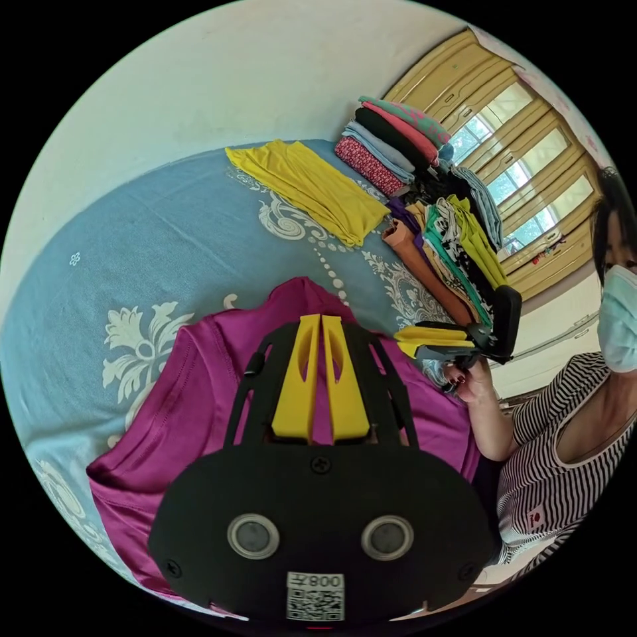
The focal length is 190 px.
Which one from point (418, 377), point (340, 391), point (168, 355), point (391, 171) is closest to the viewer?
point (340, 391)

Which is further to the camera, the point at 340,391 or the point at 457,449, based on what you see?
the point at 457,449

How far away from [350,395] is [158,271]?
35.8cm

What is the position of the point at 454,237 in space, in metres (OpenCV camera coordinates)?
(0.427, -0.277, 0.464)

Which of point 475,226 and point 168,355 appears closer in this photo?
point 168,355

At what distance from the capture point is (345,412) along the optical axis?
2.70 inches

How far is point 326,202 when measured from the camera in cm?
49.1

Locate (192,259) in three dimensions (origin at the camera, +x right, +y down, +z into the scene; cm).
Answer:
(-23.0, -11.9, 27.8)

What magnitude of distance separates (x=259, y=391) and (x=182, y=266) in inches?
12.47

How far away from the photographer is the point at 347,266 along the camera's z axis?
1.507ft

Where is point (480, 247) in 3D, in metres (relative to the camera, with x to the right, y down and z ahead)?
(0.501, -0.242, 0.426)

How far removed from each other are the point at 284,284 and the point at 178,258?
0.20 metres

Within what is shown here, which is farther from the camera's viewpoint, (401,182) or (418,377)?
(401,182)

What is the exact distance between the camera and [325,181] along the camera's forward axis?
1.817ft

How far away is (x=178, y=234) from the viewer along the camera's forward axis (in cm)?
27.6

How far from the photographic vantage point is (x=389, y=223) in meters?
0.70

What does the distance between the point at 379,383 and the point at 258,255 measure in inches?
13.88

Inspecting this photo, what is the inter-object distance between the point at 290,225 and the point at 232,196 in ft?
0.56

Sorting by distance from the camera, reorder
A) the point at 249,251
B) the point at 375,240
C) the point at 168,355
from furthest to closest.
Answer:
the point at 375,240 > the point at 249,251 > the point at 168,355

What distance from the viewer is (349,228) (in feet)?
1.62

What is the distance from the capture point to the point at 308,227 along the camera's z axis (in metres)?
0.45

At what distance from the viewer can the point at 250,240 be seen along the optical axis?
352 millimetres

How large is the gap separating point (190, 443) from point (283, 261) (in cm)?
36.3
